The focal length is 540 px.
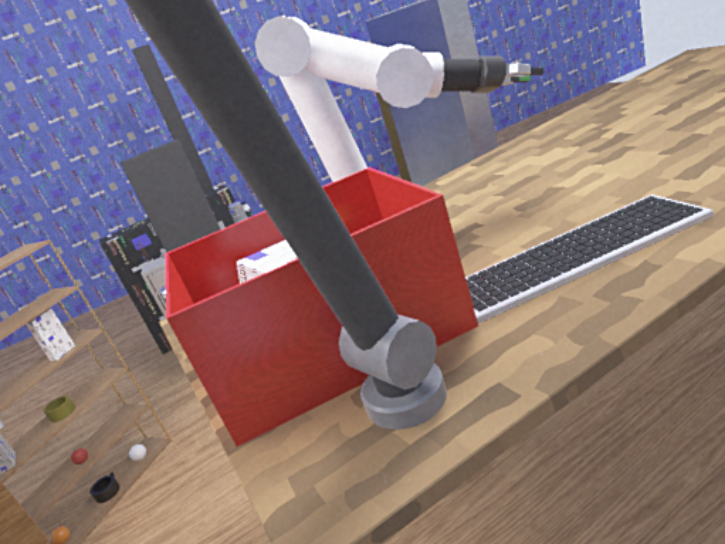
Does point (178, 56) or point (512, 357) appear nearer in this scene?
point (178, 56)

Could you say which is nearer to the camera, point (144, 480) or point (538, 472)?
point (538, 472)

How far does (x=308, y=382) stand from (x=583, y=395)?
1.35 meters

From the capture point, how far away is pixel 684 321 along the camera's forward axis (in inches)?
77.99

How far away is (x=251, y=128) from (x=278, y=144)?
30mm

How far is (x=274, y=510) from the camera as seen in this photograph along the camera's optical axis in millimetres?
629

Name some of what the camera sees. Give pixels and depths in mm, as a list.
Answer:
- keyboard (579,253): 899 mm

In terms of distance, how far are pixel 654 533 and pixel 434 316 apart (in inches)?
39.13

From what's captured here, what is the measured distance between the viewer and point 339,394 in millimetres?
787

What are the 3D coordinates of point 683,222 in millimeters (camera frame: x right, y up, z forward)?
(517, 80, 889)

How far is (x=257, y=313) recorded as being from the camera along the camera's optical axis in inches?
27.78

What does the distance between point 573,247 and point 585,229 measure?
0.07 metres

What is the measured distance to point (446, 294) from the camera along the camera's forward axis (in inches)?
31.36

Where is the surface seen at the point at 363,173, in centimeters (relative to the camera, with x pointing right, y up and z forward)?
(0.2, 18.3, 100.9)

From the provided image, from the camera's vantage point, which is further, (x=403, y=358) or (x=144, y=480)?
(x=144, y=480)

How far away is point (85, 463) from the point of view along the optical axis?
1.99m

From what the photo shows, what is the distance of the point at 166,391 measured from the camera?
271.2 centimetres

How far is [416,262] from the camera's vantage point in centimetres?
76.3
